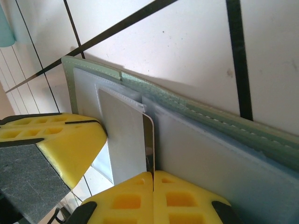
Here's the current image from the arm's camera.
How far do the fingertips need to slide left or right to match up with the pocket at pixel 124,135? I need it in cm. 1.7 cm left
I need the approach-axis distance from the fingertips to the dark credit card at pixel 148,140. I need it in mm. About 9 mm
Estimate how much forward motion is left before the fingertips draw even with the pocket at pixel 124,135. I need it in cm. About 2.6 cm
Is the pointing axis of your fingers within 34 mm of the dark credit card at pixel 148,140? Yes
